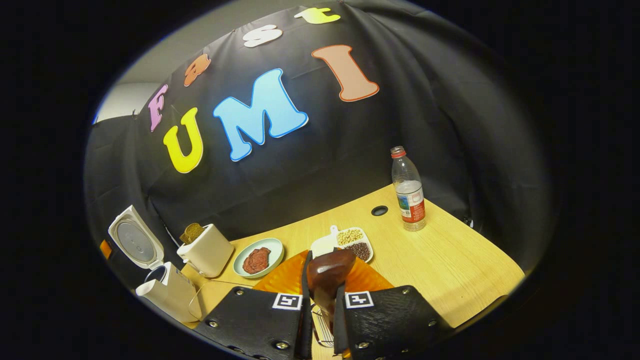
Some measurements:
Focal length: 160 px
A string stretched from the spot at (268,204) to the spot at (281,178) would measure 0.145 m.
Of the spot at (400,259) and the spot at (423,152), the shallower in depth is the spot at (400,259).
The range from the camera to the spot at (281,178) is 0.586 m.
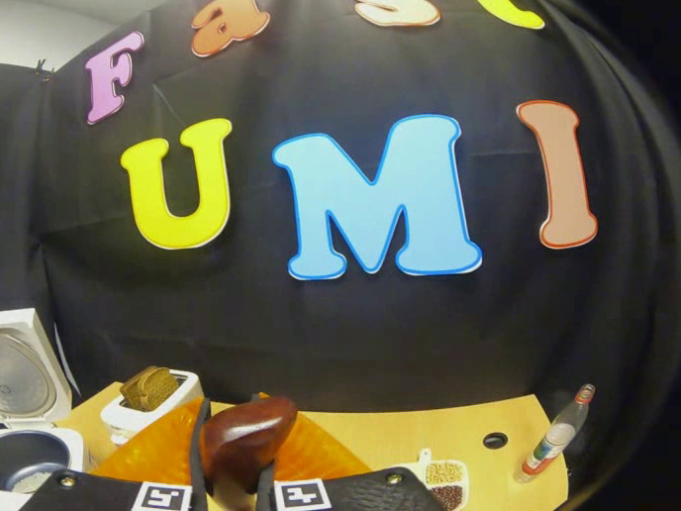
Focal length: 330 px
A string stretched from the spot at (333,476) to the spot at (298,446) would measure 0.021 m.
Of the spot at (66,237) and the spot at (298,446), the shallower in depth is the spot at (298,446).
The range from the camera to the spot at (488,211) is 0.526 m.
